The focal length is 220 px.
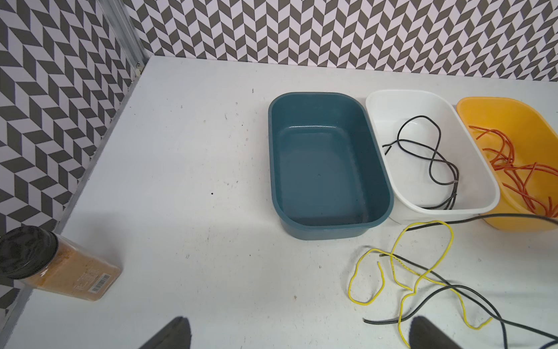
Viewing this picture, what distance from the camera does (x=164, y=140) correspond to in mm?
433

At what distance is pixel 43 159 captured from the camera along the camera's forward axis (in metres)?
0.38

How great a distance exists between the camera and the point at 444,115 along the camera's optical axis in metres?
0.40

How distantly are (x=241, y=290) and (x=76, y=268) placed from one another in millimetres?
177

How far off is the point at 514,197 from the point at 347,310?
0.38m

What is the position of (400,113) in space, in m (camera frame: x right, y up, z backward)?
(0.256, 0.117, -0.467)

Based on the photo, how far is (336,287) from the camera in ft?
0.94

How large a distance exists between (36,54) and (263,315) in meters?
0.49

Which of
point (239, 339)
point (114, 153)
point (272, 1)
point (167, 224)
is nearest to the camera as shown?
point (239, 339)

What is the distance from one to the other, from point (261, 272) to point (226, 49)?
502 mm

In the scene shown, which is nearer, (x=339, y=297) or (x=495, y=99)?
(x=339, y=297)

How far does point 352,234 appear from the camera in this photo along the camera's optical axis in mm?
304

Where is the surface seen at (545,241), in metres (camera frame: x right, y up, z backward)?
(0.445, -0.102, -0.335)

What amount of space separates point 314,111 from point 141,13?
43.1 centimetres

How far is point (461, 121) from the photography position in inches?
14.44

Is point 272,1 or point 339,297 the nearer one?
point 339,297

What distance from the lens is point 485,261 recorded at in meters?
0.31

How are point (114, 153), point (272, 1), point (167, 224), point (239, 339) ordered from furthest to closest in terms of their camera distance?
point (272, 1)
point (114, 153)
point (167, 224)
point (239, 339)

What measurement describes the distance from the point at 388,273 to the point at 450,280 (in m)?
0.09

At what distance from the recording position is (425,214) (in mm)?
284

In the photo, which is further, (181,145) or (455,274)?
(181,145)

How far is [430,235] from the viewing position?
0.33 meters

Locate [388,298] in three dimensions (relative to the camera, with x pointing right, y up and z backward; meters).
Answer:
(0.148, -0.157, -0.279)
